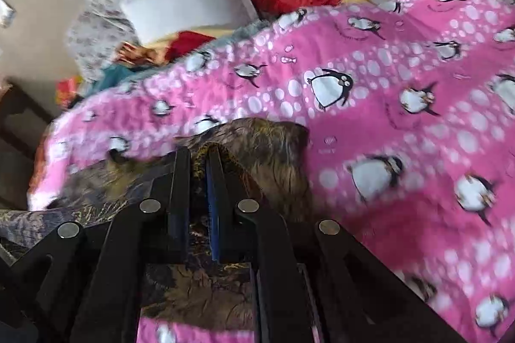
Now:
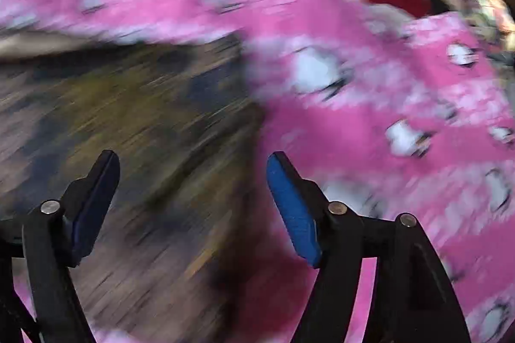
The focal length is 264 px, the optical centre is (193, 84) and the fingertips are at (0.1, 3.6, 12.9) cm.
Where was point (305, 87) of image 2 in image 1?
[325, 103]
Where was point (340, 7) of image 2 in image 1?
[330, 25]
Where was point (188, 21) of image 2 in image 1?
[235, 95]
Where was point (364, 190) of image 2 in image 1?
[385, 155]
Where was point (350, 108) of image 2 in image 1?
[362, 101]
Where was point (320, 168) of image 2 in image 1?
[353, 156]
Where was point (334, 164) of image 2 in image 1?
[363, 147]
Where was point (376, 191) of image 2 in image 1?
[398, 152]
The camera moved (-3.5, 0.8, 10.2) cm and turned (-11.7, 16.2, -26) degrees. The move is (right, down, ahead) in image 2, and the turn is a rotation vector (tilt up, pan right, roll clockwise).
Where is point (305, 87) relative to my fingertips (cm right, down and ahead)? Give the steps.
Match in image 1: (325, 103)
Lens distortion: too large to triangulate
Estimated depth ≈ 20.8 cm
Right of the camera ≈ 9.4 cm
Down from the camera ≈ 0.2 cm
Offset = (right, down, depth) - fingertips = (9.4, 0.2, 20.8) - (0.1, 3.6, 12.9) = (9.3, -3.4, 7.9) cm
Is that point where the fingertips would close? no
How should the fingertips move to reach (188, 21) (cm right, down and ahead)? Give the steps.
Match in image 1: (235, 95)
Lens distortion: small
With the camera's turn undone = (235, 95) rotated by (11.7, -16.2, 26) degrees = (165, 43)
Shift in x = 165 - 188 = -23 px
Pixels from centre = 165 - 193 = -28 px
Depth = (focal length × move right - pixels from centre × move ahead) / shift = (264 × (-3.5) - (-28) × 10.2) / (-23) = (-924 - (-285.6)) / (-23) = -638.4 / (-23) = 27.8 cm
Right of the camera ≈ -0.5 cm
Down from the camera ≈ -6.8 cm
Offset = (right, down, depth) - fingertips = (-0.5, -6.8, 27.8) - (0.1, 3.6, 12.9) = (-0.6, -10.4, 14.9) cm
Is that point where the fingertips would close? no
